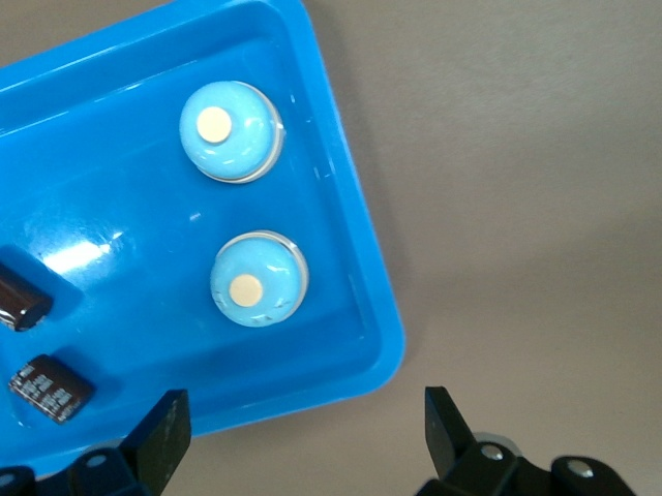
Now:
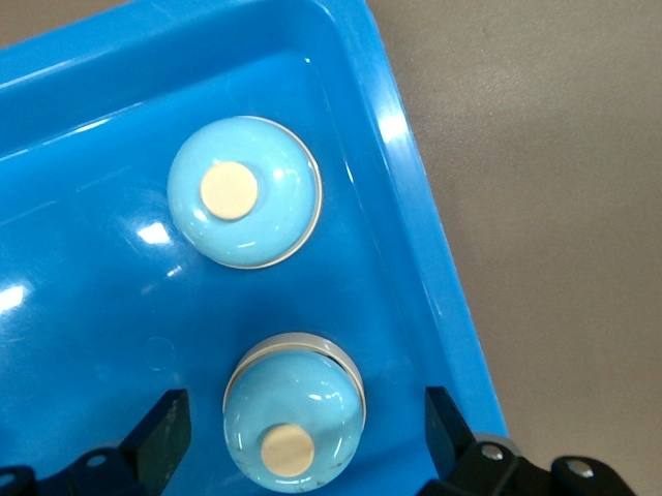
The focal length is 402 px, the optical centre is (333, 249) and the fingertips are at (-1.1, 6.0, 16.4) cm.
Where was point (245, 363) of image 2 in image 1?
[228, 245]
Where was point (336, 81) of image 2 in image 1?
[289, 58]
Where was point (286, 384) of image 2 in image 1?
[248, 253]
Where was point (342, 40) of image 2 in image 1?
[288, 31]
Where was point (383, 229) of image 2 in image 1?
[319, 160]
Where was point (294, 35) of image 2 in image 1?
[261, 27]
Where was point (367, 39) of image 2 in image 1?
[304, 30]
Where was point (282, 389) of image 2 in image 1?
[246, 255]
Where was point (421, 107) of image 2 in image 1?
[352, 77]
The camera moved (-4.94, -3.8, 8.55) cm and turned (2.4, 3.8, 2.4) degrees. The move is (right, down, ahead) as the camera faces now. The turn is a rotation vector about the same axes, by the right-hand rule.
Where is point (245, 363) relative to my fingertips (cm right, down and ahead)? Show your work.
Match in image 1: (228, 245)
Lens distortion: small
Corrected for the turn = (228, 245) rotated by (-2.4, -3.8, -2.4) degrees = (199, 267)
Disparity in y = 267 − 363 = -96 px
Pixels from centre = 267 − 249 = 18 px
Depth = (focal length × move down − pixels from centre × move ahead) / disparity = (402 × (-3.8) − 18 × 8.55) / (-96) = (-1527.6 − 153.9) / (-96) = -1681.5 / (-96) = 17.5 cm
Right of the camera = (x − centre x) × depth / focal length = (245 − 333) × 17.5 / 402 = -3.8 cm
Down from the camera = (y − centre y) × depth / focal length = (363 − 249) × 17.5 / 402 = 5.0 cm
From the fingertips = (right, down, depth) − fingertips = (-3.8, 5.0, 17.5) − (-1.1, 6.0, 16.4) = (-2.7, -1.0, 1.1) cm
Is that point where the fingertips would close? maybe
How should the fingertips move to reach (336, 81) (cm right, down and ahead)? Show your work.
Match in image 1: (289, 58)
Lens distortion: small
Corrected for the turn = (289, 58) rotated by (-2.4, -3.8, -2.4) degrees = (255, 79)
Disparity in x = 255 − 336 = -81 px
Pixels from centre = 255 − 333 = -78 px
Depth = (focal length × move right − pixels from centre × move ahead) / disparity = (402 × (-4.94) − (-78) × 8.55) / (-81) = (-1985.88 − (-666.9)) / (-81) = -1318.98 / (-81) = 16.3 cm
Right of the camera = (x − centre x) × depth / focal length = (336 − 333) × 16.3 / 402 = 0.1 cm
Down from the camera = (y − centre y) × depth / focal length = (81 − 249) × 16.3 / 402 = -6.8 cm
From the fingertips = (right, down, depth) − fingertips = (0.1, -6.8, 16.3) − (-1.1, 6.0, 16.4) = (1.2, -12.8, -0.1) cm
Is that point where the fingertips would close? no
